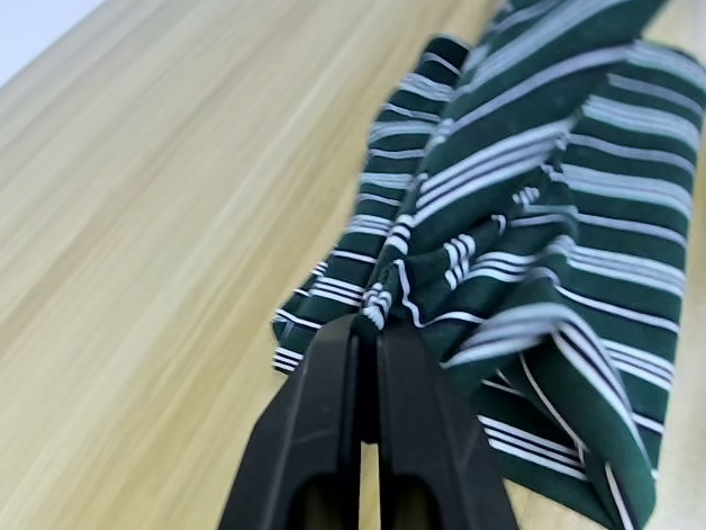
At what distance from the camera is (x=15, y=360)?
0.235 m

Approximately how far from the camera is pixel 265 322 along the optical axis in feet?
0.638

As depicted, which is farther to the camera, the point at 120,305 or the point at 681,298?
the point at 120,305

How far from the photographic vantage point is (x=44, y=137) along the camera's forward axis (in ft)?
1.415

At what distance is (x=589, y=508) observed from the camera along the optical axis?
0.102m

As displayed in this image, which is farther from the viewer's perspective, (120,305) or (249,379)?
(120,305)

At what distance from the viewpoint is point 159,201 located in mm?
289

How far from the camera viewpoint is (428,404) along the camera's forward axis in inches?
2.32

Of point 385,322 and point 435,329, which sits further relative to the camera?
point 435,329

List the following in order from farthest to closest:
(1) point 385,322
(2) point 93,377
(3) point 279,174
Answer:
(3) point 279,174 → (2) point 93,377 → (1) point 385,322

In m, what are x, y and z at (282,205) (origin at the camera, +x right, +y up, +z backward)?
(-0.050, 0.042, -0.245)

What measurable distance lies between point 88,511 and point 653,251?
28.4cm

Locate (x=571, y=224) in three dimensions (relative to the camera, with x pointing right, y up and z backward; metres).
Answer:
(0.091, 0.017, -0.142)

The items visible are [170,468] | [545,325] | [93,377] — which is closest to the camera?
[545,325]

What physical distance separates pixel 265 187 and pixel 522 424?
0.731 feet

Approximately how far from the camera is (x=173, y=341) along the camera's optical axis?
205 millimetres

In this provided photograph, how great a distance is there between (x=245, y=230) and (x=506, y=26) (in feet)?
0.640

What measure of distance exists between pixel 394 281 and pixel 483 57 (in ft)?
0.481

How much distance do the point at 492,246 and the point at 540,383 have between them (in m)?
0.054

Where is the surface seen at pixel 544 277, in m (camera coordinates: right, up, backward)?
(0.068, -0.005, -0.121)

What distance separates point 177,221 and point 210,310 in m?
0.097

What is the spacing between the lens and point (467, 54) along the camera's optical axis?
0.238 metres

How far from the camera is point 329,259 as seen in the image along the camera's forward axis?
172mm
